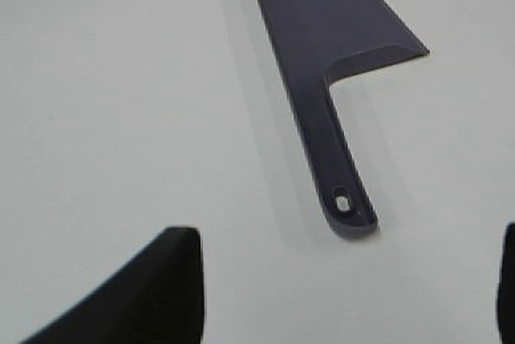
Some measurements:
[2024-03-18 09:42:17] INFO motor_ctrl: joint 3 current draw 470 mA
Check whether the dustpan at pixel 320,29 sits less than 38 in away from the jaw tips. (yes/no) Yes
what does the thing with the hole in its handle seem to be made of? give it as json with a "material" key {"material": "plastic"}
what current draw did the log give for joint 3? the log gave 470 mA for joint 3.
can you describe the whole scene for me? a dark, flat tool with a straight handle lies on a plain pale surface, running off the top of the photo. the handle has a small hole near its end. two black shapes, probably the gripper's fingers, poke in at the lower left and right edges.
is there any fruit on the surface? no, no fruit there
